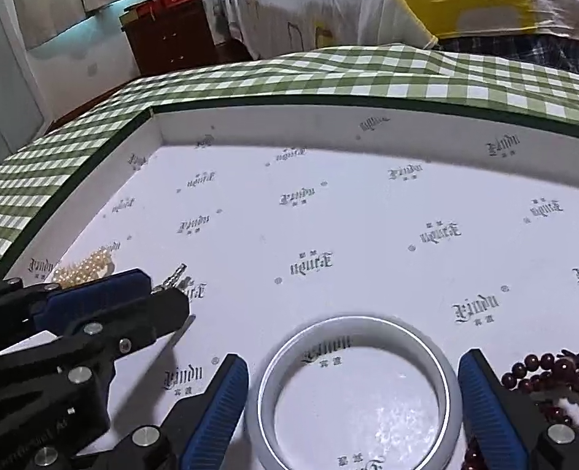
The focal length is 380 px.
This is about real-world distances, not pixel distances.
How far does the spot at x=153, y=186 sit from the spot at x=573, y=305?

25.2 centimetres

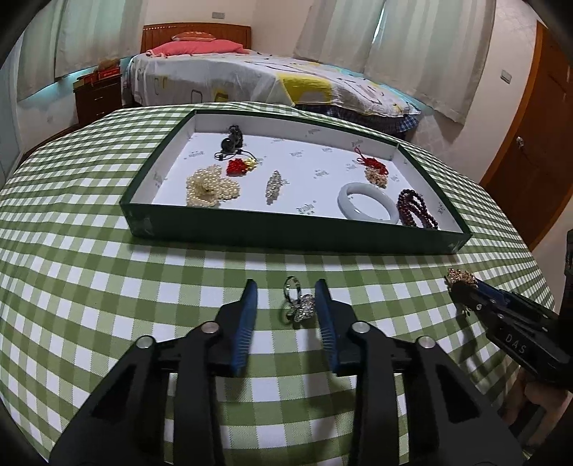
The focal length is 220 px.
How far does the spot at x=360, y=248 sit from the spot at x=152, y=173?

19.3 centimetres

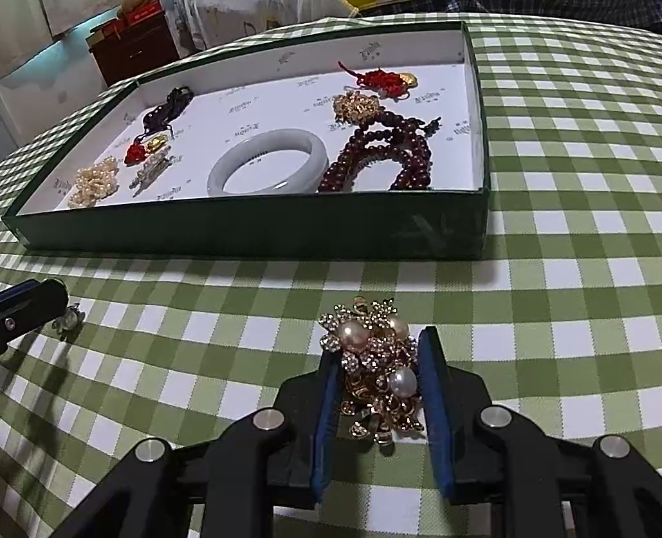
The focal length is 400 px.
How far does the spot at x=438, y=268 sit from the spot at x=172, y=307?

11.9 centimetres

